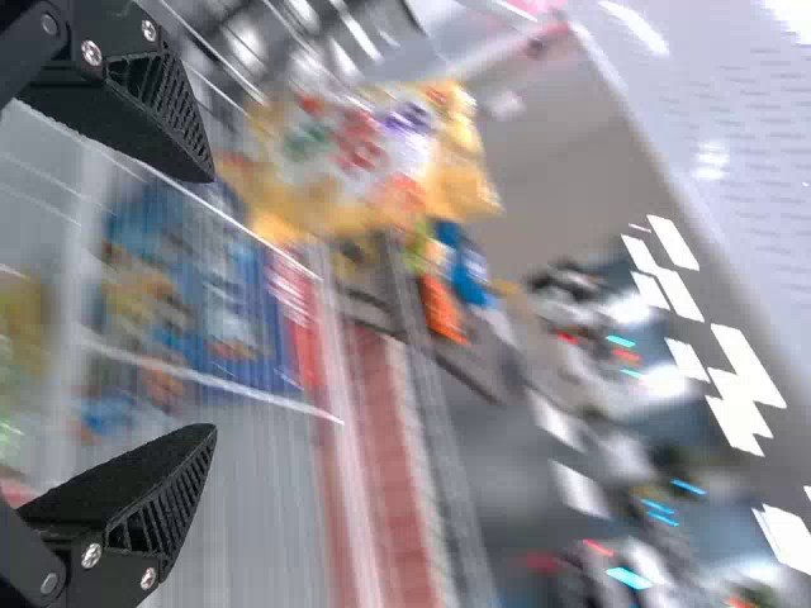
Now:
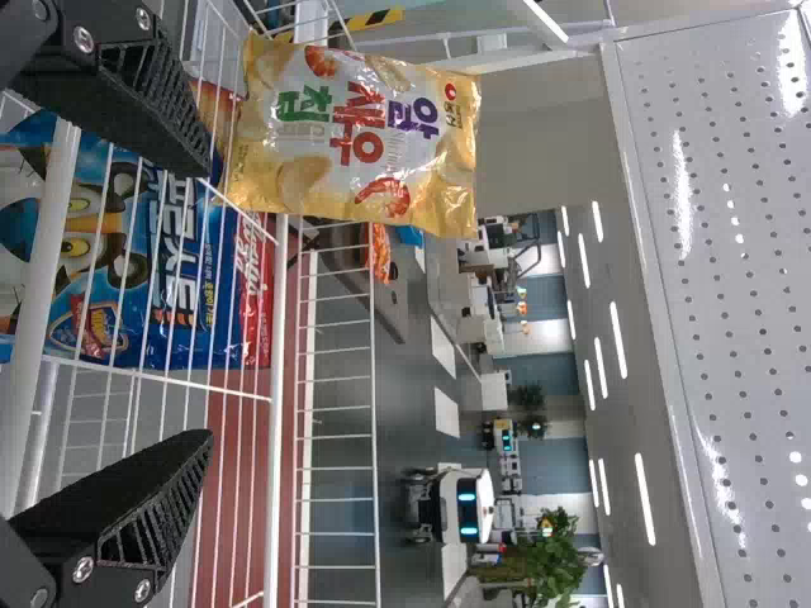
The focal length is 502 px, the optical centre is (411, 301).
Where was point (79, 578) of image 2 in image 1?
on the gripper
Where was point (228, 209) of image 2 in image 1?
[263, 250]
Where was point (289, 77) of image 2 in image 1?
[287, 123]
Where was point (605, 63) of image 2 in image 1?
[569, 20]
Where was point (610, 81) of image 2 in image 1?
[578, 31]
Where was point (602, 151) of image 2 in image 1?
[642, 165]
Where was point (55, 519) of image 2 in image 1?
on the gripper
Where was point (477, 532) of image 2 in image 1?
out of view
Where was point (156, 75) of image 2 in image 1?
on the gripper
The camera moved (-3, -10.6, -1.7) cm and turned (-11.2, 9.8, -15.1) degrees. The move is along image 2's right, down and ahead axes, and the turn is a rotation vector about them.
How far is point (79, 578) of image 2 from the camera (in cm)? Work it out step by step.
Same point in image 1: it moves with the camera, so can't triangulate
Depth ≈ 8.9 cm
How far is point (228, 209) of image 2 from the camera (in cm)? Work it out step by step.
Same point in image 1: (263, 250)
Lens distortion: small
With the camera's turn undone = (263, 250) rotated by (11.2, -9.8, 15.1) degrees = (189, 87)
Parallax in y = 87 − 209 = -122 px
Pixels from centre = 87 − 301 = -214 px
Depth = (focal length × move down − pixels from centre × move ahead) / parallax = (502 × (-10.6) − (-214) × (-1.7)) / (-122) = (-5321.2 − 363.8) / (-122) = -5685 / (-122) = 46.6 cm
